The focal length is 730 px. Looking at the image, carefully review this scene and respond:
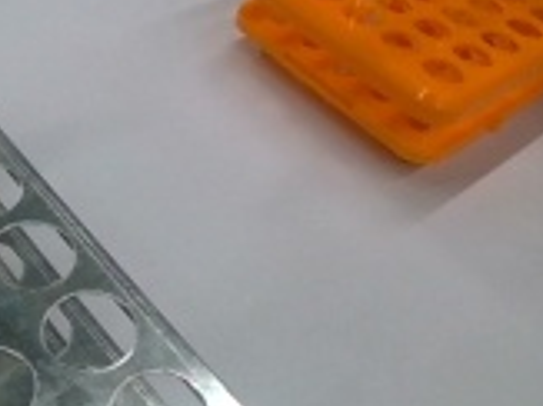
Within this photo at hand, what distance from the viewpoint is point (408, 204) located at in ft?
1.000

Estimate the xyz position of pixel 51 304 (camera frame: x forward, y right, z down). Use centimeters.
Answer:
(15.2, -4.6, 2.1)

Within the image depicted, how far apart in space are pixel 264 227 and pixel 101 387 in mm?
143

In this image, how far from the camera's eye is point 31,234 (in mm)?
163

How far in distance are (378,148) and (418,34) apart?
2.09 inches

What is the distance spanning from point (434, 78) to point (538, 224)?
0.081m

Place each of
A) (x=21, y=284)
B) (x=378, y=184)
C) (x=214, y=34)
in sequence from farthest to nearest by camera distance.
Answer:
(x=214, y=34) → (x=378, y=184) → (x=21, y=284)

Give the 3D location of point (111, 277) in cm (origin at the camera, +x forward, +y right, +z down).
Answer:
(16.0, -3.5, 1.6)

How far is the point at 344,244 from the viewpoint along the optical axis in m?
0.282

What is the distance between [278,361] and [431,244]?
8.7 centimetres

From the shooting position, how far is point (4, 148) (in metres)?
0.181

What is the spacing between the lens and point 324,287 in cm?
26.5

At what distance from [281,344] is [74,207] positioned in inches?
3.56

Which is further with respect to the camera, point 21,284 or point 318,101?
point 318,101

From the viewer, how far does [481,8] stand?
1.130 feet

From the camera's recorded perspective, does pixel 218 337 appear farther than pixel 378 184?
No

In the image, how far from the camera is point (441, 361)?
254mm

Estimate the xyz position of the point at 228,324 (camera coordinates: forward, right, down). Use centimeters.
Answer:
(24.5, -1.4, 4.0)

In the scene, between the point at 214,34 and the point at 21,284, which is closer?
the point at 21,284

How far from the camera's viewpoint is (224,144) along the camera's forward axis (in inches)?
12.09

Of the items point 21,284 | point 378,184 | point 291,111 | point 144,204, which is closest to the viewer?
point 21,284

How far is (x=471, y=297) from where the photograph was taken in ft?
0.907

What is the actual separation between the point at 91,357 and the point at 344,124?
0.689ft
